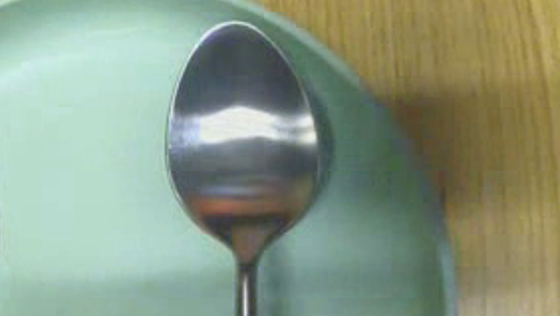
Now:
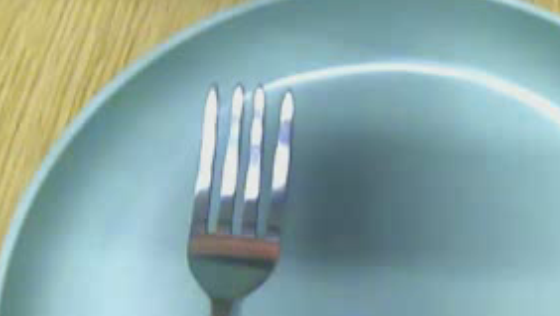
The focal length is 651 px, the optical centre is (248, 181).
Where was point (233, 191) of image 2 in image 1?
out of view
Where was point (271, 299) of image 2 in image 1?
[5, 278]
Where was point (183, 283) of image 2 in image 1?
out of view
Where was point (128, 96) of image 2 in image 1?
out of view
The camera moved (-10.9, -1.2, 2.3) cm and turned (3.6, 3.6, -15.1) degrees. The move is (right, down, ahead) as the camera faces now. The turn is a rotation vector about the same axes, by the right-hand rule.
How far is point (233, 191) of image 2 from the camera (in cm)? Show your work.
Same point in image 1: out of view, so can't triangulate
Estimated depth ≈ 18.0 cm
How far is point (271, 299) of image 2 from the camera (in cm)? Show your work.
Same point in image 1: (5, 278)
Lens distortion: too large to triangulate
Estimated depth ≈ 17.5 cm
